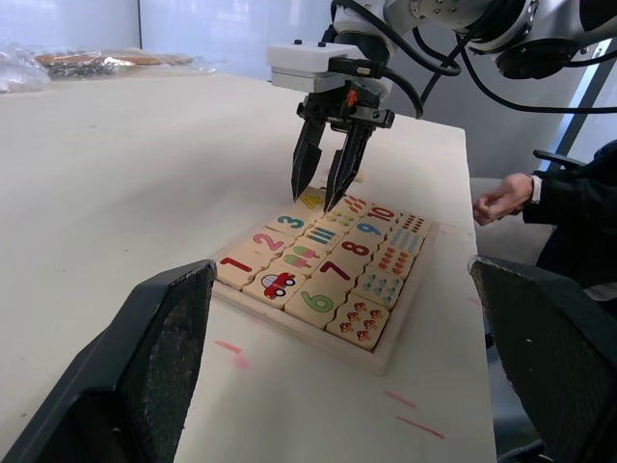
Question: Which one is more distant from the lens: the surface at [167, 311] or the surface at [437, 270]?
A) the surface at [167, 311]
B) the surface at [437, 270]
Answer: B

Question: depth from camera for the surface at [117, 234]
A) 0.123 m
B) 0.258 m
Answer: B

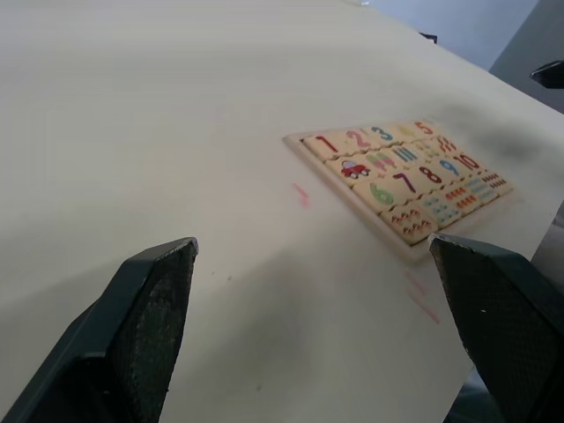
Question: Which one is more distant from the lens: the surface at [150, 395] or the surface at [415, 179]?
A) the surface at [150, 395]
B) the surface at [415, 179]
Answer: B

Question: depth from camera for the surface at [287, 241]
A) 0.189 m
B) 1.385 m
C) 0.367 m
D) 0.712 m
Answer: A

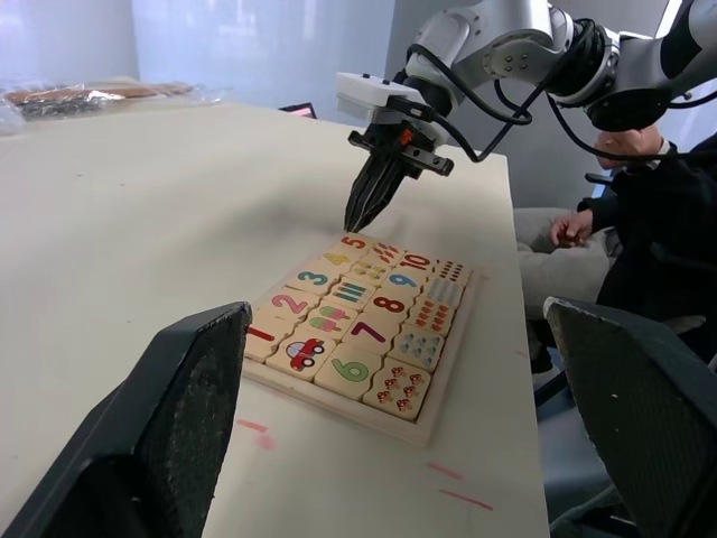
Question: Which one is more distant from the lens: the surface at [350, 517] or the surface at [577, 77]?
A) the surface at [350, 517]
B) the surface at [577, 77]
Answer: B

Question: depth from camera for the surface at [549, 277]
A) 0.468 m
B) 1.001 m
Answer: B

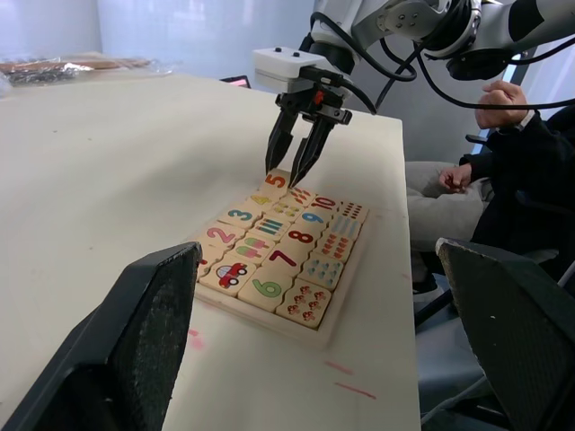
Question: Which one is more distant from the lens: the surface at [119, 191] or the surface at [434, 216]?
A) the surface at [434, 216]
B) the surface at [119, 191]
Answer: A

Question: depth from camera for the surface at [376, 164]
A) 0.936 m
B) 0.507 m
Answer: B

